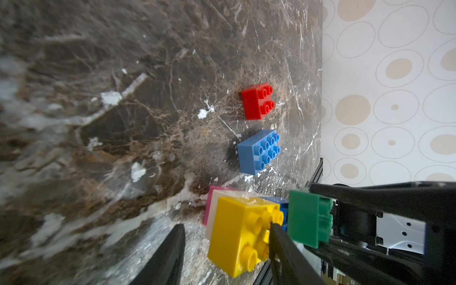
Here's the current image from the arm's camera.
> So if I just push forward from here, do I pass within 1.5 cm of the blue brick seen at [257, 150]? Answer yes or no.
no
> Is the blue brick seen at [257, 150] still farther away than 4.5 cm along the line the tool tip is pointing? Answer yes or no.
yes
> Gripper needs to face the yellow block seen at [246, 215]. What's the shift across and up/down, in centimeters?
right: 1.1 cm; up: 1.8 cm
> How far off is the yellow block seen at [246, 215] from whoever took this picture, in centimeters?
8.4 cm
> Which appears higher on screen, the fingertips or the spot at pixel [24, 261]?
the fingertips
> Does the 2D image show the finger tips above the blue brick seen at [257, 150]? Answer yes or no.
no
